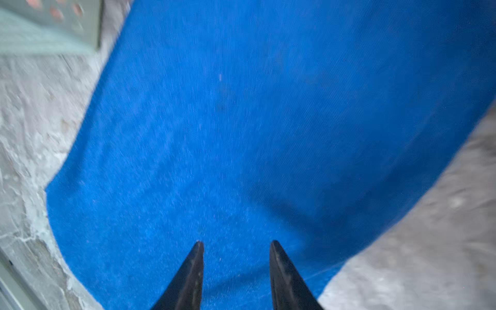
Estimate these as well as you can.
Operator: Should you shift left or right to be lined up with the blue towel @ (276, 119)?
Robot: The answer is right.
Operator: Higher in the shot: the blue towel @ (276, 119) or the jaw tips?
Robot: The blue towel @ (276, 119) is higher in the shot.
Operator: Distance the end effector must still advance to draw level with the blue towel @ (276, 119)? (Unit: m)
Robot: That'd be 0.065 metres.
